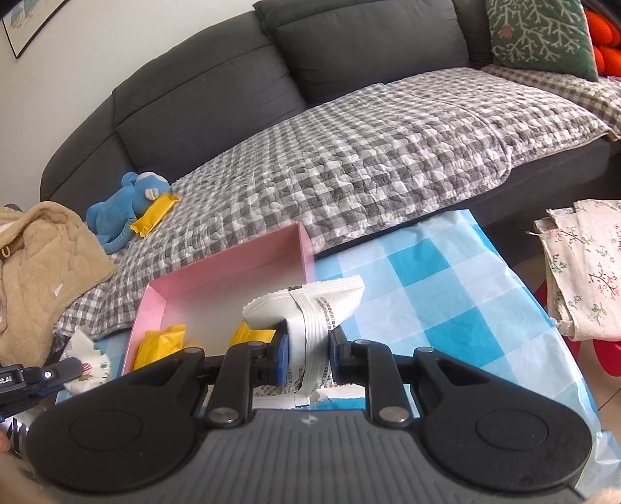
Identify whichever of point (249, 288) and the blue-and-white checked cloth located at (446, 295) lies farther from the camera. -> point (249, 288)
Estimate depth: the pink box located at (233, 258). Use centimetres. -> roughly 36.4 centimetres
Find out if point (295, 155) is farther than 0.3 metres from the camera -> yes
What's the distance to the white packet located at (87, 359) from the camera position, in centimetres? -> roughly 18.7 centimetres
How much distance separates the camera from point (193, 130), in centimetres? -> roughly 72.8 centimetres
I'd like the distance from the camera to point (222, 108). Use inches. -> roughly 28.0 inches
